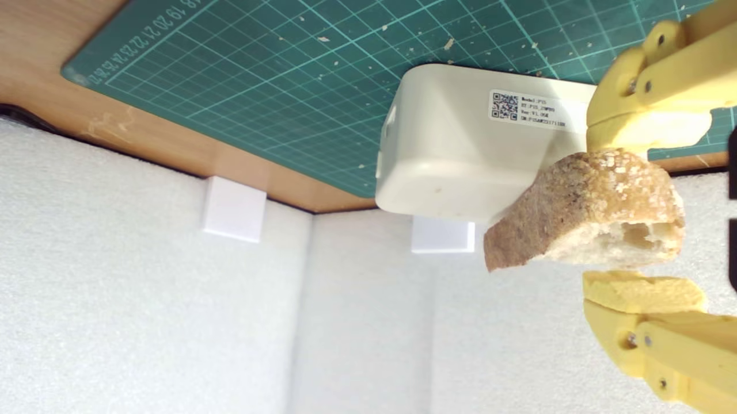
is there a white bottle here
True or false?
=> false
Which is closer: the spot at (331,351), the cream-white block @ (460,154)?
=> the cream-white block @ (460,154)
